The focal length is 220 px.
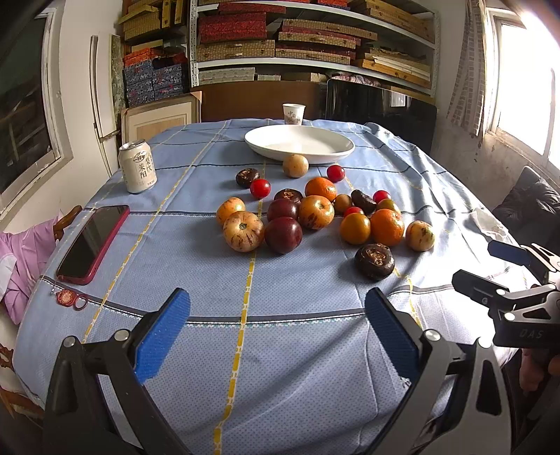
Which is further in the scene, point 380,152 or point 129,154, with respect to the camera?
point 380,152

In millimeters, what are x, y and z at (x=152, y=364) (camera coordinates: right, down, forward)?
(-48, 52, 61)

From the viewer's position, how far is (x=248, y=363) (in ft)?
0.432

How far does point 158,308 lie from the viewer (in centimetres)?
17.2

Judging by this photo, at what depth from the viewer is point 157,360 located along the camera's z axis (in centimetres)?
6.6

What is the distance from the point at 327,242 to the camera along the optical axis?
251 mm

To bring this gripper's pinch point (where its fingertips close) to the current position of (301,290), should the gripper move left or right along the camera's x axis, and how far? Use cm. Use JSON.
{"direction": "right", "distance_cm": 2.3}

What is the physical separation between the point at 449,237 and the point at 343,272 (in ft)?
0.710

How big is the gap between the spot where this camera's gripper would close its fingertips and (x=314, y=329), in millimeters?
55

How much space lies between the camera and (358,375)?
115mm

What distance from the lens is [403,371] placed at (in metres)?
0.059

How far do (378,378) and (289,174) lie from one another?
1.085 ft

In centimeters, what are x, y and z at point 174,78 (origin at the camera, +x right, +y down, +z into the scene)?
(-75.7, -112.0, 116.0)

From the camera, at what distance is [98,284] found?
183mm

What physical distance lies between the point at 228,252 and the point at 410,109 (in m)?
1.729

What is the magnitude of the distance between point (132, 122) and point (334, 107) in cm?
144.7

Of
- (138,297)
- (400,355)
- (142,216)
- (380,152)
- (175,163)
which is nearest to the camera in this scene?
(400,355)

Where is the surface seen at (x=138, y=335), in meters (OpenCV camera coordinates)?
(-0.053, 0.040, 0.063)

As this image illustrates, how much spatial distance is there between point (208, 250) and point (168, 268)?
5.0cm

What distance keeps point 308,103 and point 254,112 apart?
14.93 inches

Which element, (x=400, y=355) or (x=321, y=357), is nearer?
(x=400, y=355)

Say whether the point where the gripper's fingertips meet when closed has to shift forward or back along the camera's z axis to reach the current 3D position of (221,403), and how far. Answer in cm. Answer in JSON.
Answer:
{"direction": "back", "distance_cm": 2.5}

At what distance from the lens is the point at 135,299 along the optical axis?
0.176 m

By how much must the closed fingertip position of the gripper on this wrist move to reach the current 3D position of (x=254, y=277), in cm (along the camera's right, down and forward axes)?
(-2.2, 1.0, 7.5)

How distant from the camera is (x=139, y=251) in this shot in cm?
23.0

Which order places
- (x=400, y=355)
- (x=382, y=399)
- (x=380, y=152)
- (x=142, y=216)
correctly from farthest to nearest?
(x=380, y=152) → (x=142, y=216) → (x=382, y=399) → (x=400, y=355)

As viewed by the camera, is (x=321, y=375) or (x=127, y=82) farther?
(x=127, y=82)
